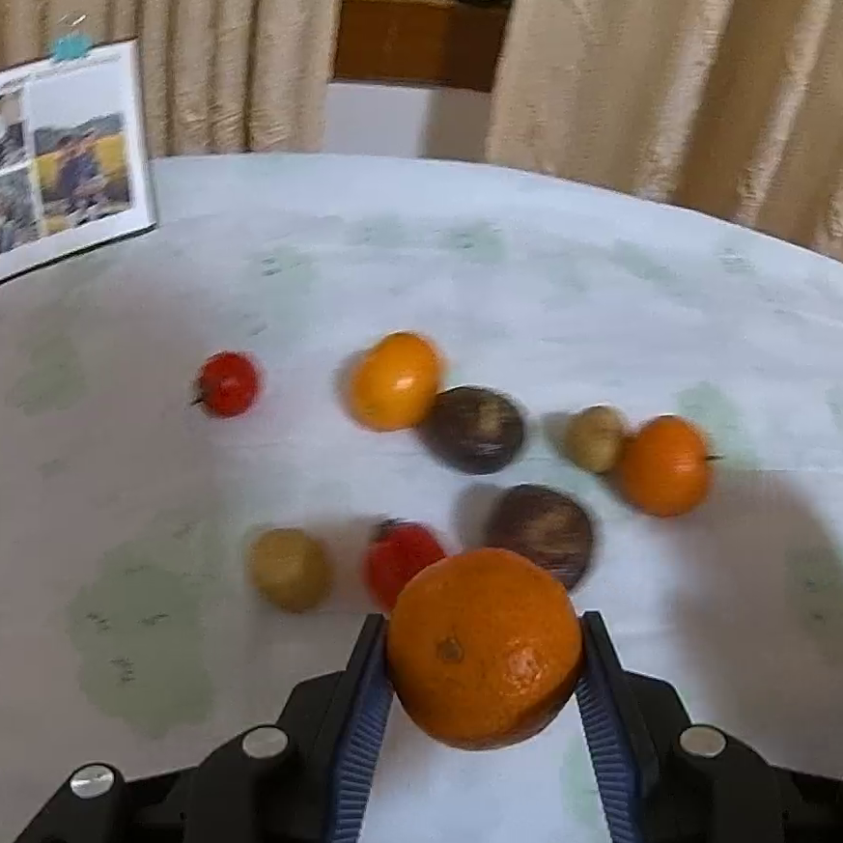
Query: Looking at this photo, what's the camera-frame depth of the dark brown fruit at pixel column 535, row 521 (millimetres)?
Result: 194 mm.
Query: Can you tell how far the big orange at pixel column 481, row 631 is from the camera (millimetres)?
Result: 100 mm.
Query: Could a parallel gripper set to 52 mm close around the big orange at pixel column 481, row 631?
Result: Yep.
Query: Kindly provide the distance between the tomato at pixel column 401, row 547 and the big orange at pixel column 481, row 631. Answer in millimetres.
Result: 80 mm.
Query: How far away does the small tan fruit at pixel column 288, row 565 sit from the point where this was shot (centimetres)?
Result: 16.9 cm.
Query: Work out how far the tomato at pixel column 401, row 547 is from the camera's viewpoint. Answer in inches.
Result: 6.9 in.
